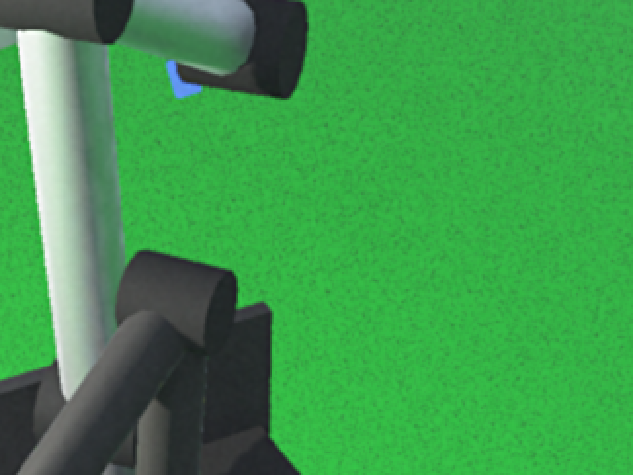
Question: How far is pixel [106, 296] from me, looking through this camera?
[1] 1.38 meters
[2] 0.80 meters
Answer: [1]

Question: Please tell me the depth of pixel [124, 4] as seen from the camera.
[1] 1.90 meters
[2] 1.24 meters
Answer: [2]

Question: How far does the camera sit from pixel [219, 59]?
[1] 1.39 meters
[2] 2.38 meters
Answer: [1]

